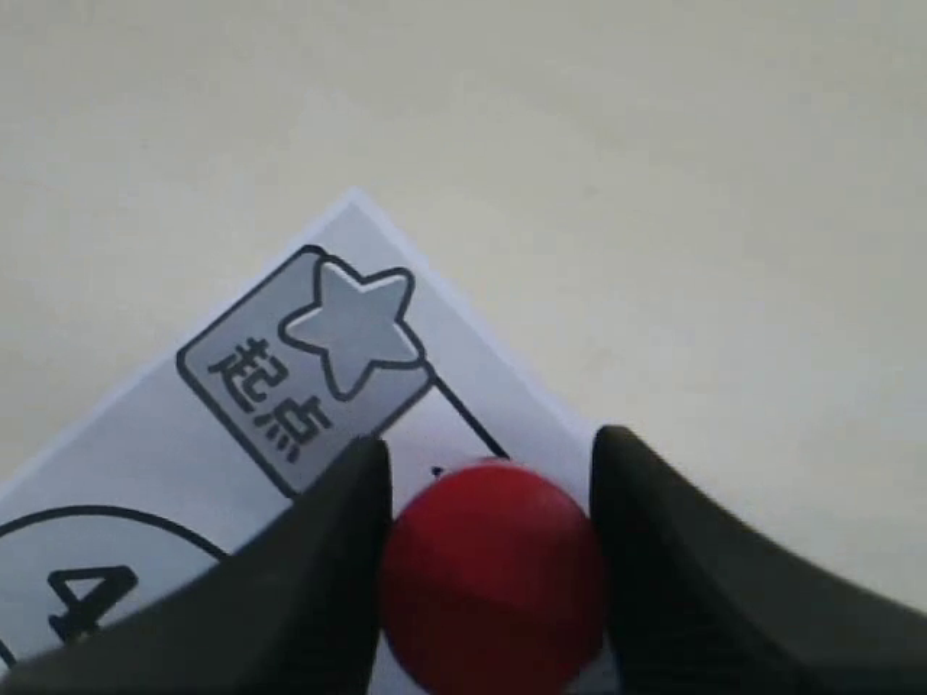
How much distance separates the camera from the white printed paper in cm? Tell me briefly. It's about 19.3cm away.
